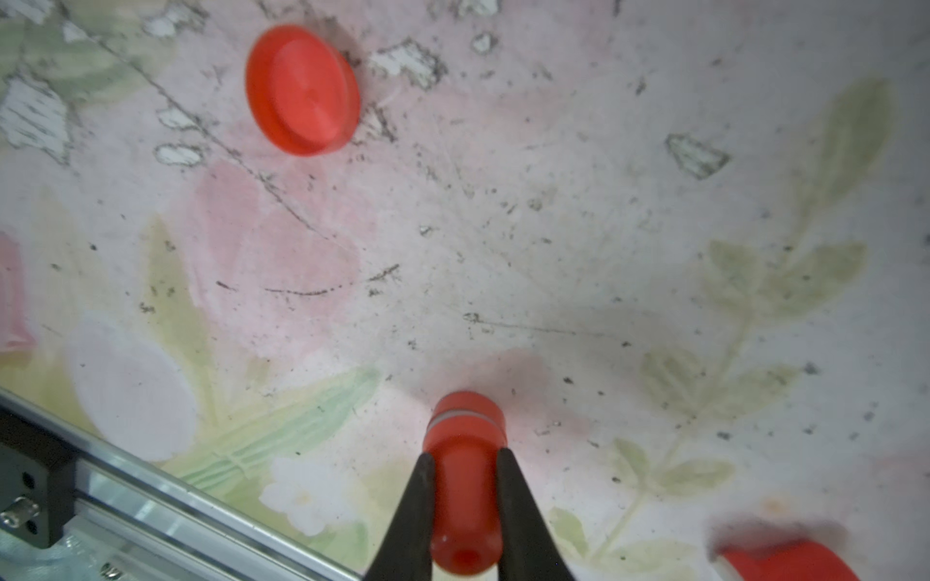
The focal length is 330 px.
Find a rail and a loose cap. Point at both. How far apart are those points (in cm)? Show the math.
Rail: at (151, 503), depth ~ 15.7 cm
Loose cap: at (302, 90), depth ~ 8.2 cm
Offset across the image ~ 18.2 cm
Depth offset = 15.7 - 8.2 = 7.5 cm
Straight-line distance = sqrt(offset across the image**2 + depth offset**2) = sqrt(18.2**2 + 7.5**2) = 19.7 cm
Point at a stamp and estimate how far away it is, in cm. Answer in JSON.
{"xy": [466, 479], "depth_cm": 8.0}
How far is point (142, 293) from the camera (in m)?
0.115
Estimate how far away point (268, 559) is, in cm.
15.9
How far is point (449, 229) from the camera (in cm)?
9.1
